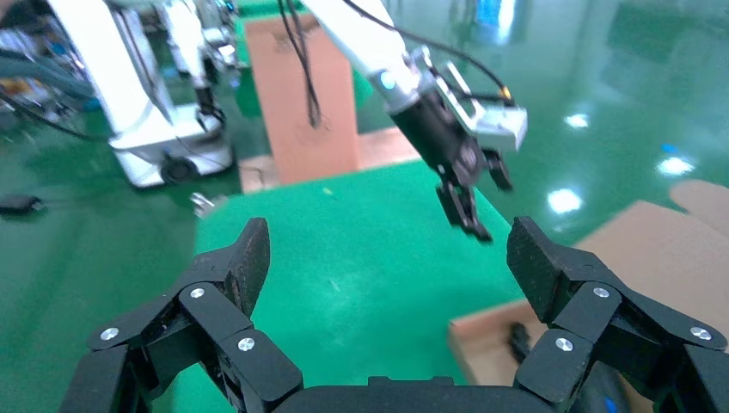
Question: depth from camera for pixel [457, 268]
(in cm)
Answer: 58.2

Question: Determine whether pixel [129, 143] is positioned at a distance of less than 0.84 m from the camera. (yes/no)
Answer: No.

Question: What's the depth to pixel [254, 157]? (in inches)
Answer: 69.8

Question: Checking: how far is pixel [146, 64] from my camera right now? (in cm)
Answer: 156.3

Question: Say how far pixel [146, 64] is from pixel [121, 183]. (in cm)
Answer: 54.9

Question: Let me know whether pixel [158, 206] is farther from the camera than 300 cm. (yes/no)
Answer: No.

